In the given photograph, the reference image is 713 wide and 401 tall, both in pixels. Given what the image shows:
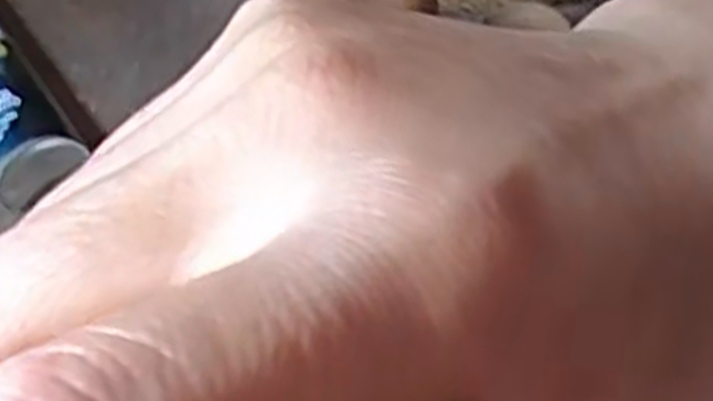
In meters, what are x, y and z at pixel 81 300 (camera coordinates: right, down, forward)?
(-0.027, 0.010, 0.112)

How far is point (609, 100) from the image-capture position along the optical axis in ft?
0.43

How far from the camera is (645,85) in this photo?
0.14 meters

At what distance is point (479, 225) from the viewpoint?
0.330ft

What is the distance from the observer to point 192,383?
8.3cm

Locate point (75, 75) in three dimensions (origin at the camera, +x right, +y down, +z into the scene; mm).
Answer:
(-210, -95, 833)

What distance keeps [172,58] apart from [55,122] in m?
0.14

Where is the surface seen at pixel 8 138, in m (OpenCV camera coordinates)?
(-0.217, -0.040, 0.700)

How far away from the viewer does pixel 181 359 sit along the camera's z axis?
0.274ft

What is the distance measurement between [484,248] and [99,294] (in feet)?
0.13

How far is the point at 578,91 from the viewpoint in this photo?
0.429ft

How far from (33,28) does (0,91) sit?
0.555 ft

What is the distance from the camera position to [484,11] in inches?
31.53

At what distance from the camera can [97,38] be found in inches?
33.67

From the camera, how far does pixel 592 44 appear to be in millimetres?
144
